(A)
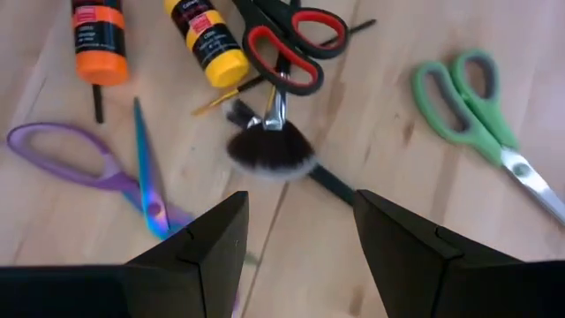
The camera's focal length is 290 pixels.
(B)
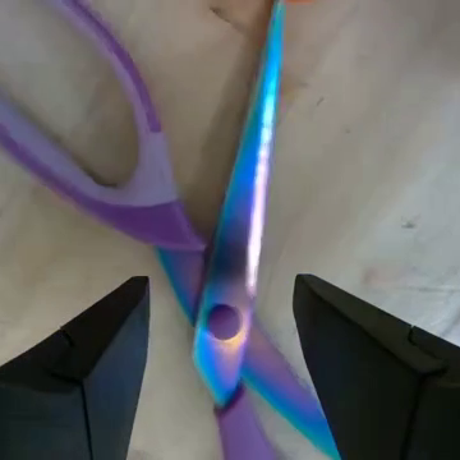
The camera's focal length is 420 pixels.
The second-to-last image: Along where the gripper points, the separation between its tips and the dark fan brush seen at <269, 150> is 10.7 centimeters.
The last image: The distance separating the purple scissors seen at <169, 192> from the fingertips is 3.3 centimeters.
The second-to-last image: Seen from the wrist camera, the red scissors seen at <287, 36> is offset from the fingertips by 0.7 centimeters left.
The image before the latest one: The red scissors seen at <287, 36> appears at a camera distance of 21.9 centimeters.
